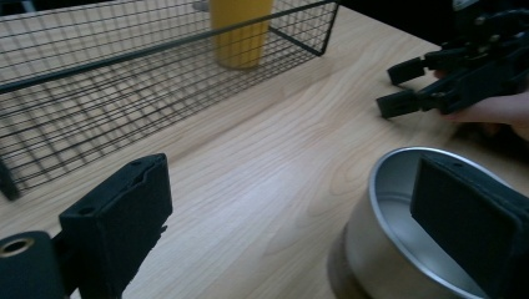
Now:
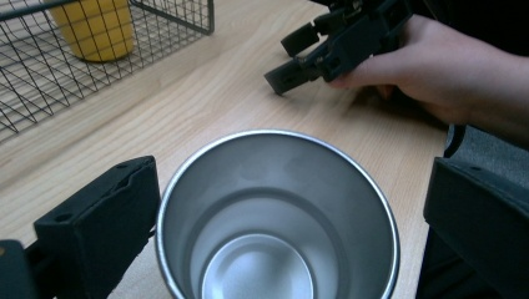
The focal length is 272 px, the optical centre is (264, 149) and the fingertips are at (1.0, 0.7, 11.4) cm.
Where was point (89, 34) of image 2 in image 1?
[238, 52]
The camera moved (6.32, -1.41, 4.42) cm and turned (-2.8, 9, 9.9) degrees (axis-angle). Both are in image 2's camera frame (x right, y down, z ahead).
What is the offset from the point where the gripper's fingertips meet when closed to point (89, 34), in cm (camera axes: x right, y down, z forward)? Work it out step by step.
In image 1: (238, 52)
Lens distortion: small
Corrected for the turn = (238, 52) rotated by (2.8, -9, -9.9) degrees = (175, 43)
Shift in x = 175 - 89 = 86 px
Pixels from centre = 175 - 264 = -89 px
Depth = (focal length * move right - pixels from centre * move ahead) / shift = (272 * 6.32 - (-89) * 4.42) / 86 = (1719.04 - (-393.38)) / 86 = 2112.42 / 86 = 24.6 cm
Right of the camera ≈ -16.1 cm
Down from the camera ≈ -10.6 cm
Offset = (right, down, depth) - fingertips = (-16.1, -10.6, 24.6) - (1.0, 0.7, 11.4) = (-17.1, -11.3, 13.2) cm
Is that point where the fingertips would close? no
